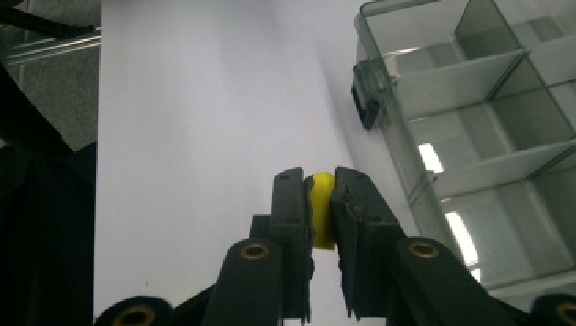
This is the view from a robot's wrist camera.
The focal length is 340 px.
(1) Need depth of the spot at pixel 49,277 from the camera. (Unit: mm) Tell me briefly.
Solution: About 220 mm from the camera.
(2) Where in the image do you see a small yellow earplug, and how far from the camera (in mm)?
Solution: 321,205, 92 mm
